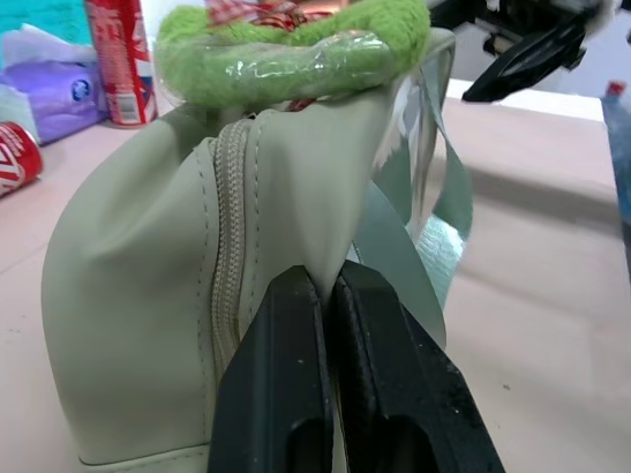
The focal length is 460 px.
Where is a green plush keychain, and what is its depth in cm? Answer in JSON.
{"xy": [242, 62], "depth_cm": 11.7}
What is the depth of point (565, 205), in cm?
37.8
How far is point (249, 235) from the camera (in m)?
0.10
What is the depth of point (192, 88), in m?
0.12
